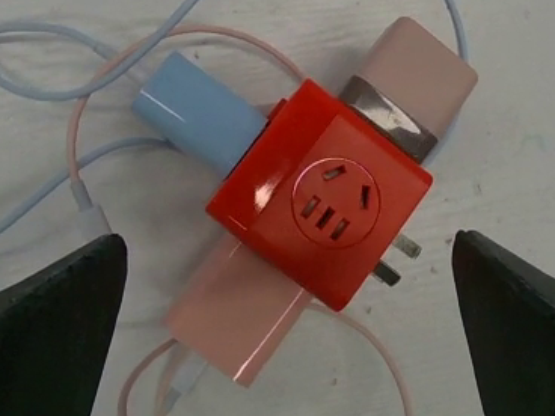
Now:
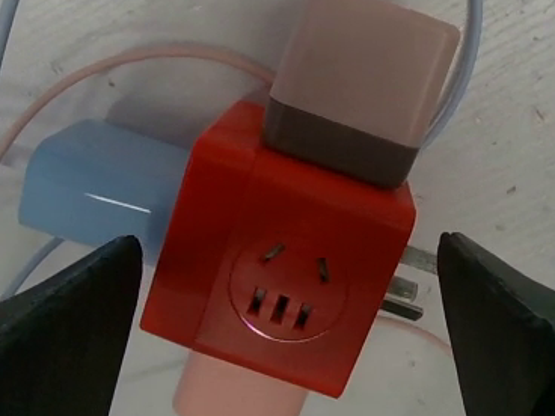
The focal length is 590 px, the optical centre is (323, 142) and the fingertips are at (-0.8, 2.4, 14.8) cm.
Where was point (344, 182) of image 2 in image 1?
[389, 145]
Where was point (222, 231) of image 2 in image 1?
[304, 146]
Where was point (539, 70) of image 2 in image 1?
[486, 157]
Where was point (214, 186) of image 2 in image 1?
[309, 114]
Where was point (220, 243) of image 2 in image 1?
[300, 155]
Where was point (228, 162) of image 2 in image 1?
[323, 101]
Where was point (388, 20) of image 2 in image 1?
[443, 54]
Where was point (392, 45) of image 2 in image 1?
[442, 69]
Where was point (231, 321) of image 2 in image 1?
[285, 217]
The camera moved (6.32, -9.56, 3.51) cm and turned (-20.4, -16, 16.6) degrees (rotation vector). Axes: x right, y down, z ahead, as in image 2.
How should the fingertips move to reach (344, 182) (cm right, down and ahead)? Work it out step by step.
Match in image 1: (389, 145)
Lens distortion: small
With the camera's turn undone = (389, 145) rotated by (20.4, 16, -16.6) degrees = (541, -130)
Shift in y = -130 - 182 = -312 px
Pixels from centre = -130 - 142 = -272 px
Depth = (focal length · move down - pixels from centre · move ahead) / shift = (590 · (-9.56) - (-272) · 3.51) / (-312) = (-5640.4 - (-954.72)) / (-312) = -4685.68 / (-312) = 15.0 cm
Right of the camera = (x - centre x) · depth / focal length = (344 - 323) · 15.0 / 590 = 0.5 cm
Down from the camera = (y - centre y) · depth / focal length = (182 - 142) · 15.0 / 590 = 1.0 cm
From the fingertips = (right, down, depth) - fingertips = (0.5, 1.0, 15.0) - (-0.8, 2.4, 14.8) = (1.3, -1.4, 0.2) cm
Between the fingers? maybe
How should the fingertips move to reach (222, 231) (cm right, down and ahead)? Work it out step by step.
Match in image 1: (304, 146)
Lens distortion: small
With the camera's turn undone = (304, 146) rotated by (20.4, 16, -16.6) degrees = (445, -94)
Shift in y = -94 - 231 = -325 px
Pixels from centre = -94 - 142 = -236 px
Depth = (focal length · move down - pixels from centre · move ahead) / shift = (590 · (-9.56) - (-236) · 3.51) / (-325) = (-5640.4 - (-828.36)) / (-325) = -4812.04 / (-325) = 14.8 cm
Right of the camera = (x - centre x) · depth / focal length = (222 - 323) · 14.8 / 590 = -2.5 cm
Down from the camera = (y - centre y) · depth / focal length = (231 - 142) · 14.8 / 590 = 2.2 cm
From the fingertips = (right, down, depth) - fingertips = (-2.5, 2.2, 14.8) - (-0.8, 2.4, 14.8) = (-1.7, -0.2, 0.0) cm
Between the fingers? yes
